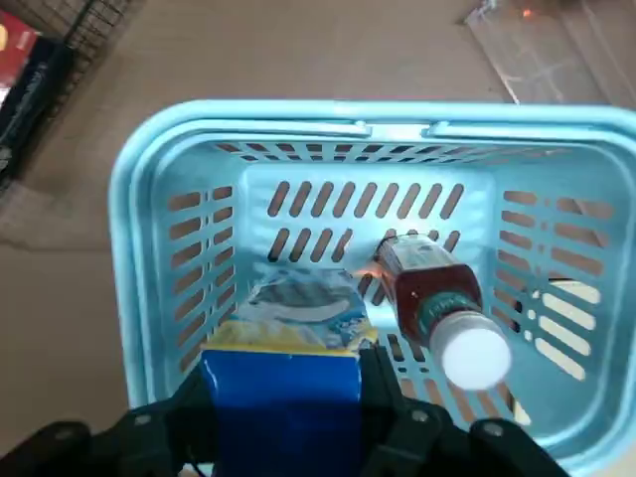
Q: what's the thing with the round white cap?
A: It's a bottle of dark reddish-brown liquid.
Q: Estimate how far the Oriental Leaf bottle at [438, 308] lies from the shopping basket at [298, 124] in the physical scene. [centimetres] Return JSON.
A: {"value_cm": 13.7}
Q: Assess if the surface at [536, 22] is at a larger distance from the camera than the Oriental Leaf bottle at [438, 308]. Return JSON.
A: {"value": true}
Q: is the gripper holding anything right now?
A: Yes, it looks to be holding a blue box-shaped pack with some yellow on it.
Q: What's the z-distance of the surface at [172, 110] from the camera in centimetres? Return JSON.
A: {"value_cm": 20.2}
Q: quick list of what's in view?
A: light blue plastic basket, capped bottle, blue and yellow pack, black gripper, clear plastic item, part of a wire basket, red and black item, brown surface
